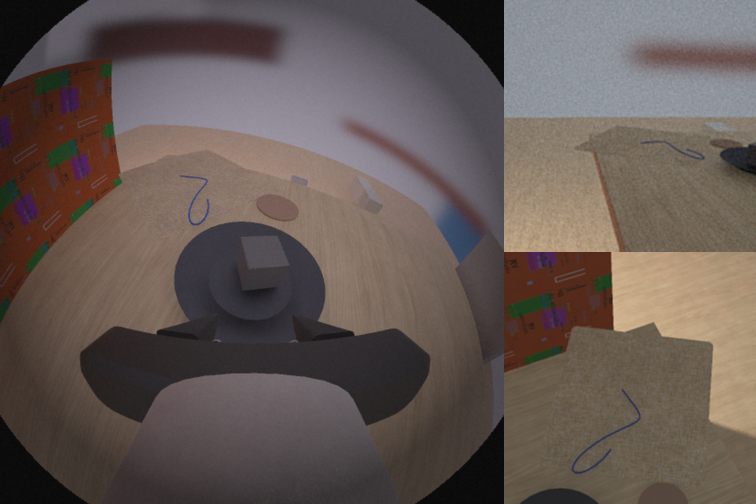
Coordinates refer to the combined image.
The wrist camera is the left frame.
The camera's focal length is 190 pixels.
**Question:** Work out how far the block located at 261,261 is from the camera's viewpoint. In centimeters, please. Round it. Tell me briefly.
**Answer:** Maybe 22 cm.

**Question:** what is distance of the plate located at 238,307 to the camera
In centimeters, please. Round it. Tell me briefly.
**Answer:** I'd estimate 23 cm.

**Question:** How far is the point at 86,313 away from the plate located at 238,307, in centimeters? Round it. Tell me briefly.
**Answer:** Just about 22 cm.

